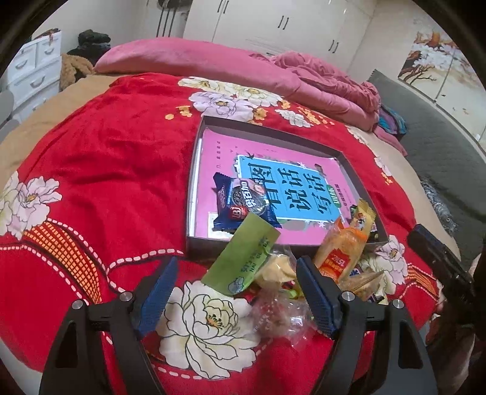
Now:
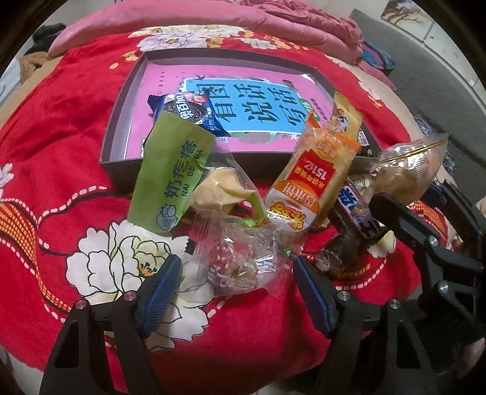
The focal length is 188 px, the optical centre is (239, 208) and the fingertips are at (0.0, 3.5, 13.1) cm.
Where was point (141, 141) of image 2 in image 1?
[208, 216]
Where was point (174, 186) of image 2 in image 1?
[247, 264]
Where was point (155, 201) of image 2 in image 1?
[229, 273]
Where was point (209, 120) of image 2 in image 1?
[267, 212]
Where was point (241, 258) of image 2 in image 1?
[282, 314]
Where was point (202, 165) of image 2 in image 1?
[267, 252]
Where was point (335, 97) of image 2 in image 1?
[358, 202]
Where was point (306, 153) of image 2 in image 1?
[334, 250]
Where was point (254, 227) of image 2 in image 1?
[295, 299]
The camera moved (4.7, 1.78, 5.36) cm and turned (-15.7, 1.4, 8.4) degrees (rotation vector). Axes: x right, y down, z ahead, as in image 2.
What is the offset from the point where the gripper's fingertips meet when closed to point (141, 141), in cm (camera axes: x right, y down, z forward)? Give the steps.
Match in image 1: (208, 216)
Lens distortion: too large to triangulate
Depth by eye ~ 14.8 cm
Right of the camera ~ -9.0 cm
Down from the camera ~ -6.1 cm
From the fingertips = (right, down, depth) - fingertips = (-9.0, -6.1, 14.8) - (0.0, 3.5, 13.1) = (-9.0, -9.6, 1.7) cm
Between the fingers? no
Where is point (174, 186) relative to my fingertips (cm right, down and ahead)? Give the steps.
Match in image 1: (247, 264)
Lens distortion: small
Without the rotation = (247, 264) rotated by (15.7, -1.4, -8.4) degrees = (246, 210)
Disparity in x = 246 - 174 = 72 px
Pixels from centre = 246 - 239 = 7 px
Depth = (focal length * move right - pixels from centre * move ahead) / disparity = (188 * 4.7 - 7 * 5.36) / 72 = (883.6 - 37.52) / 72 = 846.08 / 72 = 11.8 cm
Right of the camera ~ -4.3 cm
Down from the camera ~ -1.5 cm
From the fingertips = (right, down, depth) - fingertips = (-4.3, -1.5, 11.8) - (0.0, 3.5, 13.1) = (-4.3, -5.0, -1.3) cm
Between the fingers? no
